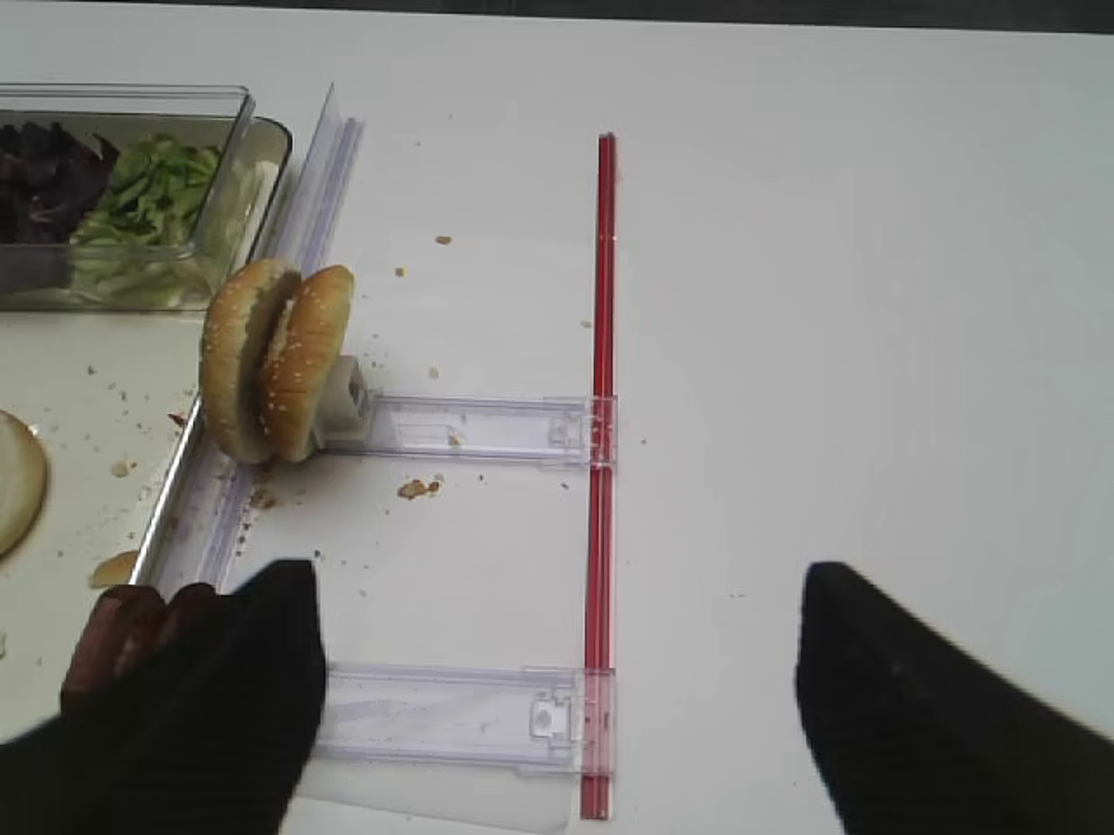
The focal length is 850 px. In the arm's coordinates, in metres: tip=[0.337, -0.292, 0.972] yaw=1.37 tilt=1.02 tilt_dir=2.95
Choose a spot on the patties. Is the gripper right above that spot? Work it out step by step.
Patties: at (131, 646)
Where the gripper would land: below the image
Error right in the image ≈ -0.143 m
Error up in the image ≈ 0.058 m
Image right, in the arm's axes = (cos(yaw), sin(yaw)) = (cos(1.37), sin(1.37)) = (0.199, 0.980)
Image up, in the arm's axes = (-sin(yaw), cos(yaw)) = (-0.980, 0.199)
Move = error right · image right + error up · image up = -0.143 · (0.199, 0.980) + 0.058 · (-0.980, 0.199) = (-0.085, -0.129) m
Target = tip + move = (0.337, -0.292) + (-0.085, -0.129) = (0.252, -0.421) m
Distance to move = √((-0.085)² + (-0.129)²) = 0.154 m
Lined up (within 0.02 m)? 0.154 ≥ 0.02, so no
